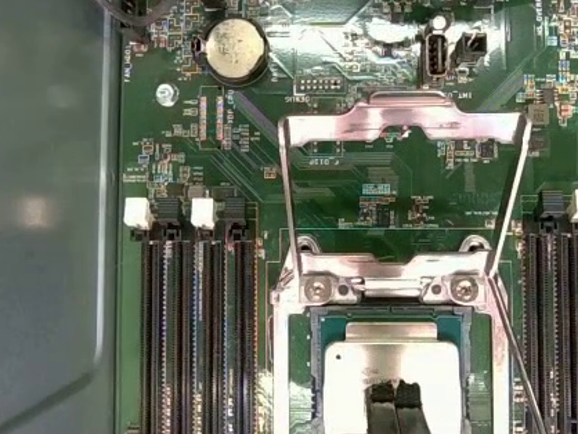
Q1. Does the point at (476, 407) lie beyond 40cm of the camera? Reply YES or NO.
A1. NO

Q2. Checking: how far is the point at (238, 324) from my camera right now? (in centimetres)
A2. around 18.1cm

Q3. What's the depth to the point at (230, 317)? (in centimetres)
A3. around 18.1cm

Q4. Please tell me the depth of the point at (60, 387) as seen from the camera. (in centimetres)
A4. around 15.8cm

Q5. From the camera's point of view, is the point at (324, 255) more than 28cm away? Reply YES or NO.
A5. NO

Q6. If you stretched a string from the point at (324, 255) straight to the point at (476, 407), how long would it be? (in centimetres)
A6. around 6.9cm

Q7. What's the distance from my viewpoint to the point at (487, 221)? (in centimetres)
A7. around 17.5cm

Q8. How far does the point at (302, 302) lie from the point of view of this shot? (in centimetres)
A8. around 17.7cm

